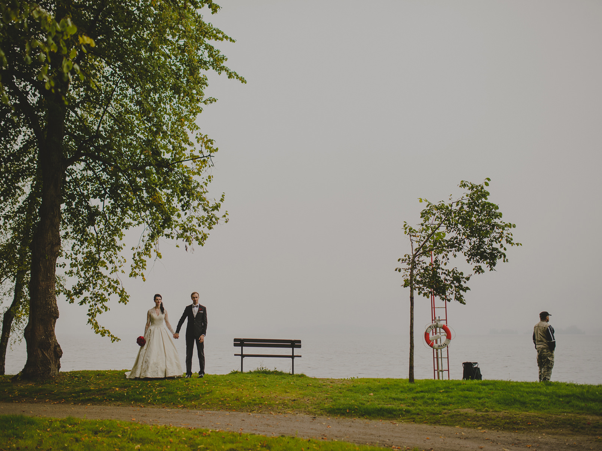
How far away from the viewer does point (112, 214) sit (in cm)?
1323

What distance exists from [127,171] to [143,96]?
2089mm

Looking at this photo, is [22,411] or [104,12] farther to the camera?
[104,12]

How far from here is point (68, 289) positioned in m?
15.4

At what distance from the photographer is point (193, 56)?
12219 mm

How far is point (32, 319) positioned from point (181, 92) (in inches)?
289

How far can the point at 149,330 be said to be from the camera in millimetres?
11581

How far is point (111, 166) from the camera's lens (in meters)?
12.0

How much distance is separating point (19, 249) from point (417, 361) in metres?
39.8

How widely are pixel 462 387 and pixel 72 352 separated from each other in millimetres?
58350

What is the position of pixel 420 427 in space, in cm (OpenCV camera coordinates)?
(217, 367, 760)

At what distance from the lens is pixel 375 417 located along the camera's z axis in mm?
8468

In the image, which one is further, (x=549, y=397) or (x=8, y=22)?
(x=549, y=397)

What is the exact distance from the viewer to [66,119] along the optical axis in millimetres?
12489

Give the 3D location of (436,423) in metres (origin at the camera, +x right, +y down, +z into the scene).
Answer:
(2.56, 3.75, 7.93)

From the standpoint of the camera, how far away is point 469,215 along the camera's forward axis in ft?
39.8

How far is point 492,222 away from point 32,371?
13.1m

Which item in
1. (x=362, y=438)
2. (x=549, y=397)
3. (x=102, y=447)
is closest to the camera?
(x=102, y=447)

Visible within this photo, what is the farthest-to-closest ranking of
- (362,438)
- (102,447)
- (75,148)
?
(75,148) > (362,438) > (102,447)

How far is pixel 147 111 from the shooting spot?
11.5 metres

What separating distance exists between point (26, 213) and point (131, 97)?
527 centimetres

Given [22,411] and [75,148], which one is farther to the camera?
[75,148]

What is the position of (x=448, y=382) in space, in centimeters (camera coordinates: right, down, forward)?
(388, 412, 1100)
